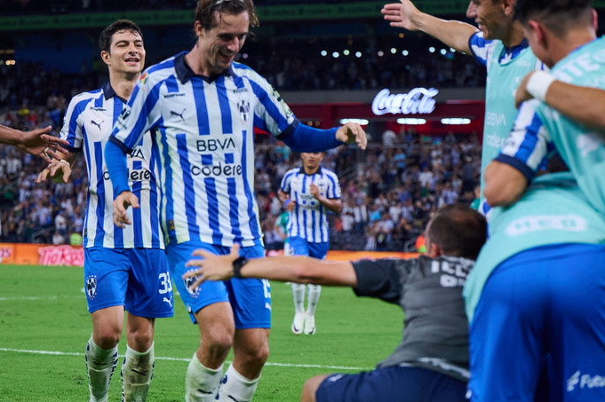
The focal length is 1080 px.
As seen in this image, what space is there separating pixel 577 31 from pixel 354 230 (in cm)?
3055

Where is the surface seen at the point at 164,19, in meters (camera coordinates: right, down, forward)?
(-6.19, -8.14, 48.84)

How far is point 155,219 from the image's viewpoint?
710 cm

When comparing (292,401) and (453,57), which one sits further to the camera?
(453,57)

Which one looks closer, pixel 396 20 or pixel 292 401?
pixel 396 20

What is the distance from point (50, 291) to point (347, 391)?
18280mm

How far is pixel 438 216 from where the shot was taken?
4.27m

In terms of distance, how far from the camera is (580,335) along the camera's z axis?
11.5 feet

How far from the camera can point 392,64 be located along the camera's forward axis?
45554 mm

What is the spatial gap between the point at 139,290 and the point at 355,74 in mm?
39059

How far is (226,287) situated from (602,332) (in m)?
2.71

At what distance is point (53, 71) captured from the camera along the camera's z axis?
52145mm

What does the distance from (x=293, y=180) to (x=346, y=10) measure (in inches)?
1209

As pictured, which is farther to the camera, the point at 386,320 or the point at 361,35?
the point at 361,35

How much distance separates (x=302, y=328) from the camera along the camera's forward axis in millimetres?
14793

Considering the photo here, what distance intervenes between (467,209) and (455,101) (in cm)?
3741

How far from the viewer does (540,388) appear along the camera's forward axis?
394 cm

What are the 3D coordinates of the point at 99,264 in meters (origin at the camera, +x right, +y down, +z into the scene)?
(-1.37, 0.43, 7.25)

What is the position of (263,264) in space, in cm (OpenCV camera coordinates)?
(-15, 24, 410)

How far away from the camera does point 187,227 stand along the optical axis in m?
5.90

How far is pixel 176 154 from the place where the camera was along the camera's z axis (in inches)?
236

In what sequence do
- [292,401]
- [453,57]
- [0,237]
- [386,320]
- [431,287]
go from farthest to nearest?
[453,57]
[0,237]
[386,320]
[292,401]
[431,287]

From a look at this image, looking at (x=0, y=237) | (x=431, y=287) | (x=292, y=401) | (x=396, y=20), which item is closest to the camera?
(x=431, y=287)
